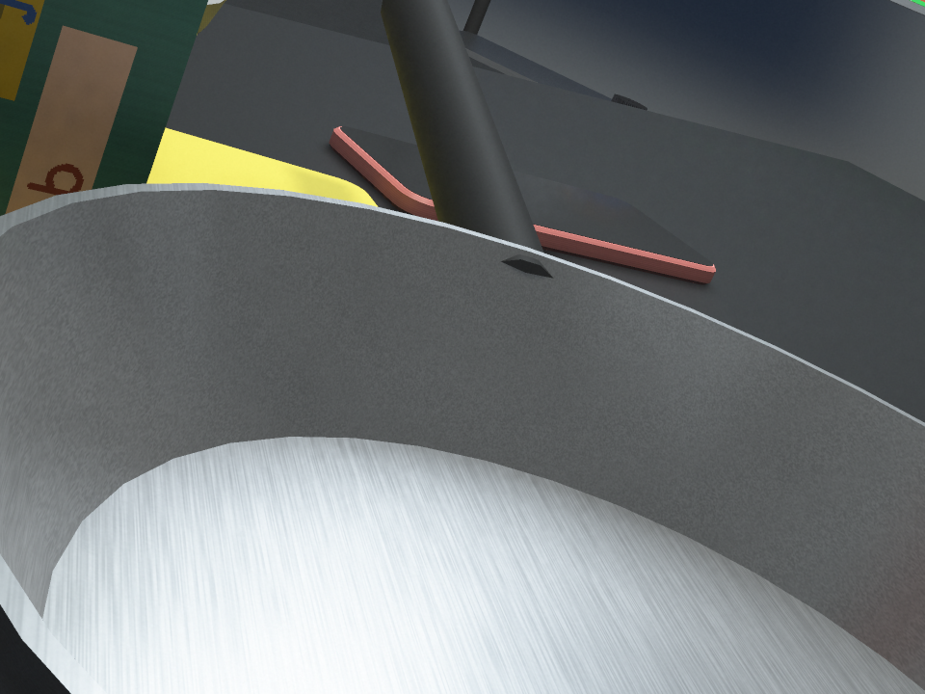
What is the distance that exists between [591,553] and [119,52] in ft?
0.439

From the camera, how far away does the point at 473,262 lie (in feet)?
1.018

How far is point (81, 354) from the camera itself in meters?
0.228

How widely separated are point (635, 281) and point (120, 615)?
35.2 centimetres

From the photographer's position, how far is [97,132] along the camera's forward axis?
0.900ft

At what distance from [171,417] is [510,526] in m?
0.072

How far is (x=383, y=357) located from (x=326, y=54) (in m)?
0.442

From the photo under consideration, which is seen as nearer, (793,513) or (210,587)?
(210,587)

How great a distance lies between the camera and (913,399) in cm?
53.6

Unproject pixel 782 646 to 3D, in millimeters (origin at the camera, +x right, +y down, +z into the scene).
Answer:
(63, 59, 282)

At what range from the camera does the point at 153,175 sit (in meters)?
0.414

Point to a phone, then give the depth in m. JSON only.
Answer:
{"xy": [547, 204], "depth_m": 0.555}

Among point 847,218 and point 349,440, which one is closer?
point 349,440

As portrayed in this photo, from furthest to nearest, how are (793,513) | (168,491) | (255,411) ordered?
1. (793,513)
2. (255,411)
3. (168,491)

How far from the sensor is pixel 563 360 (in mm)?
317

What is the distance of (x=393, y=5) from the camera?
443 mm

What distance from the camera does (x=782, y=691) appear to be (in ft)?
0.869

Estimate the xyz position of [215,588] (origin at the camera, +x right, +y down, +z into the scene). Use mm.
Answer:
(-38, 37, 221)
